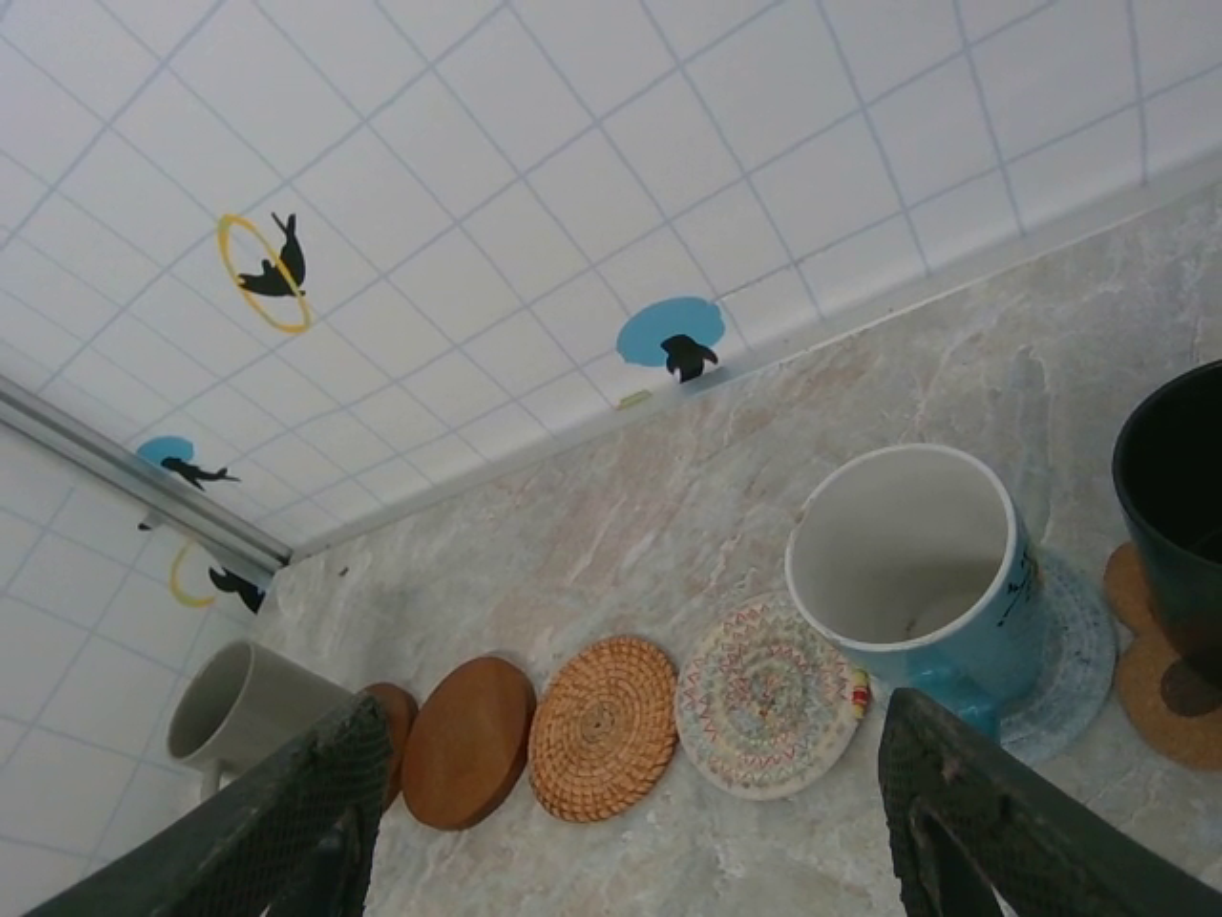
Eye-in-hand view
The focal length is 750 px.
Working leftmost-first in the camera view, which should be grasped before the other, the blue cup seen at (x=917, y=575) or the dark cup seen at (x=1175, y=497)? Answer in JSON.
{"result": "the blue cup"}
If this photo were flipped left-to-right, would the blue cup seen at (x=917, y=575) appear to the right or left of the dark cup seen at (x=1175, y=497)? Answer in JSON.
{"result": "right"}
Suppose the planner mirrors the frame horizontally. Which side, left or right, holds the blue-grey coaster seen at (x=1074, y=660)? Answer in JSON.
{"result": "left"}
